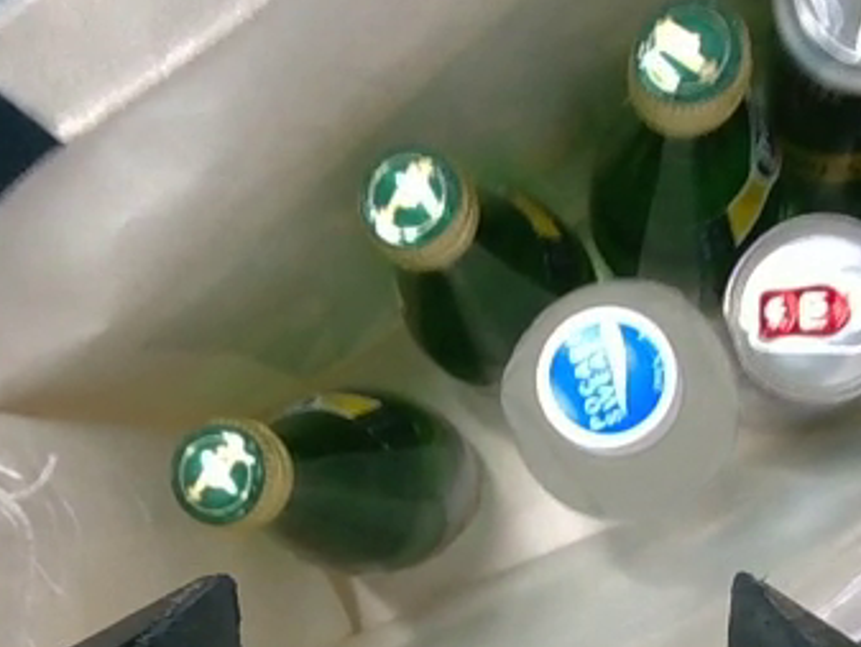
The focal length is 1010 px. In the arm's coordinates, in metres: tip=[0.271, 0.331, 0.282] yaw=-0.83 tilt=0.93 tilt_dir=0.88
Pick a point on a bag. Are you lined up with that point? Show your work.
Bag: at (98, 251)
Spot straight below the gripper: (610, 550)
Offset right in the picture ≈ -0.107 m
Offset up in the picture ≈ 0.075 m
Picture right, in the arm's axes = (cos(yaw), sin(yaw)) = (cos(-0.83), sin(-0.83)) = (0.675, -0.738)
Picture up, in the arm's axes = (-sin(yaw), cos(yaw)) = (0.738, 0.675)
Move = offset right · picture right + offset up · picture up = -0.107 · (0.675, -0.738) + 0.075 · (0.738, 0.675) = (-0.017, 0.130) m
Goal = tip + move = (0.271, 0.331) + (-0.017, 0.130) = (0.254, 0.461) m
Distance to move = √((-0.017)² + 0.130²) = 0.131 m
Lined up (within 0.02 m)? 0.131 ≥ 0.02, so no
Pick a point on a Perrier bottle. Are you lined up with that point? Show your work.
Perrier bottle: at (688, 167)
Spot straight below the gripper: (610, 550)
Offset right in the picture ≈ 0.030 m
Offset up in the picture ≈ 0.107 m
Picture right, in the arm's axes = (cos(yaw), sin(yaw)) = (cos(-0.83), sin(-0.83)) = (0.675, -0.738)
Picture up, in the arm's axes = (-sin(yaw), cos(yaw)) = (0.738, 0.675)
Move = offset right · picture right + offset up · picture up = 0.030 · (0.675, -0.738) + 0.107 · (0.738, 0.675) = (0.099, 0.050) m
Goal = tip + move = (0.271, 0.331) + (0.099, 0.050) = (0.370, 0.381) m
Distance to move = √(0.099² + 0.050²) = 0.111 m
Lined up (within 0.02 m)? 0.111 ≥ 0.02, so no
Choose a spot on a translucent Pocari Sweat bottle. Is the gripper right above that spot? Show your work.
Translucent Pocari Sweat bottle: at (622, 379)
Spot straight below the gripper: (610, 550)
Offset right in the picture ≈ 0.017 m
Offset up in the picture ≈ 0.040 m
Picture right, in the arm's axes = (cos(yaw), sin(yaw)) = (cos(-0.83), sin(-0.83)) = (0.675, -0.738)
Picture up, in the arm's axes = (-sin(yaw), cos(yaw)) = (0.738, 0.675)
Move = offset right · picture right + offset up · picture up = 0.017 · (0.675, -0.738) + 0.040 · (0.738, 0.675) = (0.041, 0.014) m
Goal = tip + move = (0.271, 0.331) + (0.041, 0.014) = (0.312, 0.345) m
Distance to move = √(0.041² + 0.014²) = 0.043 m
Lined up (within 0.02 m)? 0.043 ≥ 0.02, so no
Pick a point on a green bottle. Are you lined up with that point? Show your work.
Green bottle: at (358, 479)
Spot straight below the gripper: (610, 550)
Offset right in the picture ≈ -0.068 m
Offset up in the picture ≈ 0.023 m
Picture right, in the arm's axes = (cos(yaw), sin(yaw)) = (cos(-0.83), sin(-0.83)) = (0.675, -0.738)
Picture up, in the arm's axes = (-sin(yaw), cos(yaw)) = (0.738, 0.675)
Move = offset right · picture right + offset up · picture up = -0.068 · (0.675, -0.738) + 0.023 · (0.738, 0.675) = (-0.029, 0.066) m
Goal = tip + move = (0.271, 0.331) + (-0.029, 0.066) = (0.242, 0.397) m
Distance to move = √((-0.029)² + 0.066²) = 0.072 m
Lined up (within 0.02 m)? 0.072 ≥ 0.02, so no
